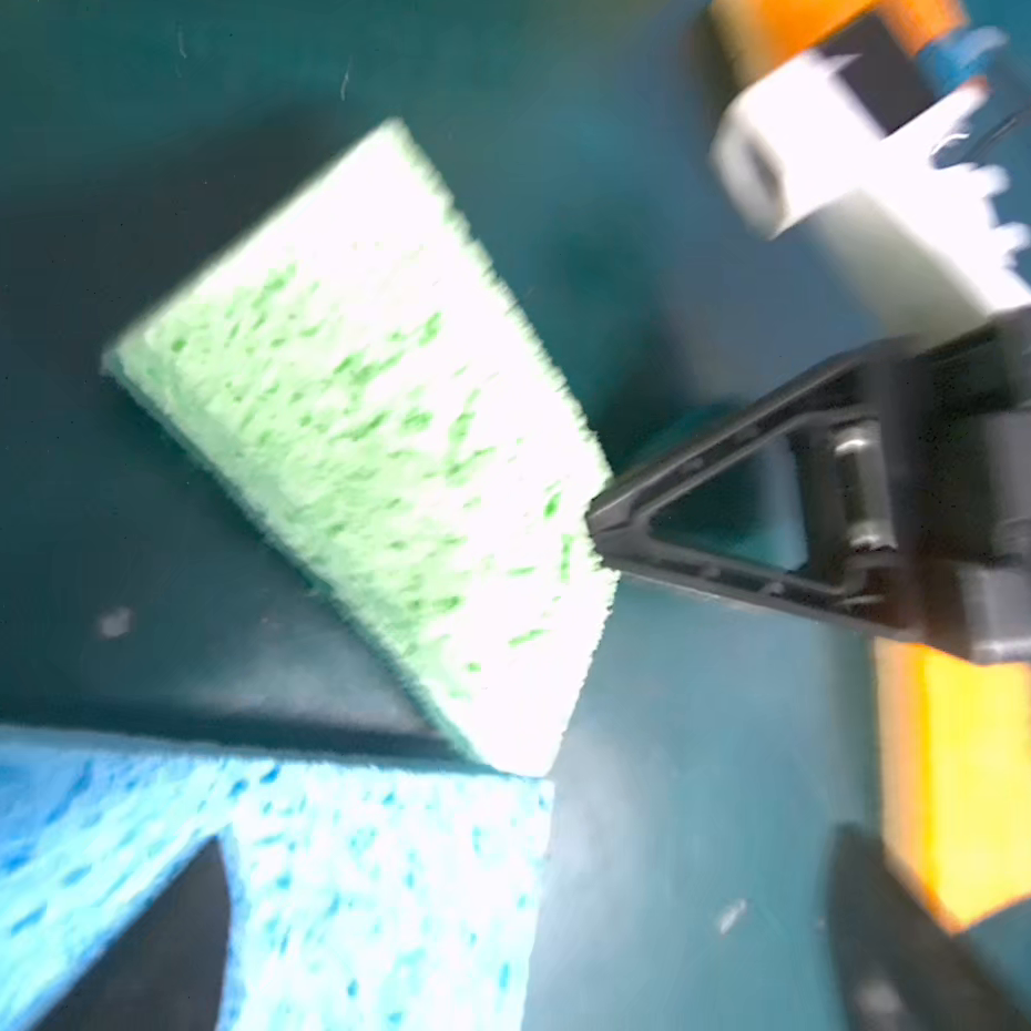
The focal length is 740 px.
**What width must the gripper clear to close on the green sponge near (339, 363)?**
6.8 cm

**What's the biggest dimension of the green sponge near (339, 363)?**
11.4 cm

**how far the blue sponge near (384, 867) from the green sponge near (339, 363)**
10.3 cm

